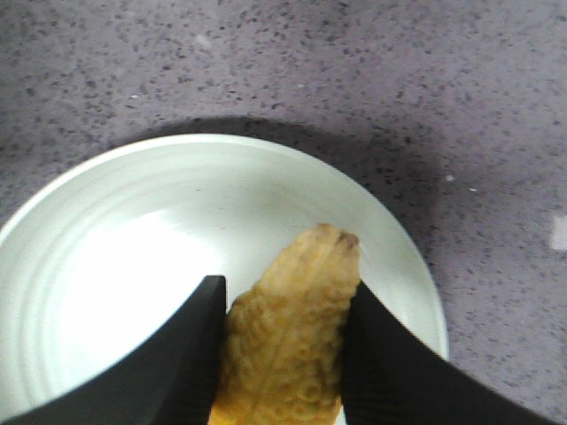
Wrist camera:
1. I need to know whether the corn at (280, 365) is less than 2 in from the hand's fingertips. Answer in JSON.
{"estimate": true}
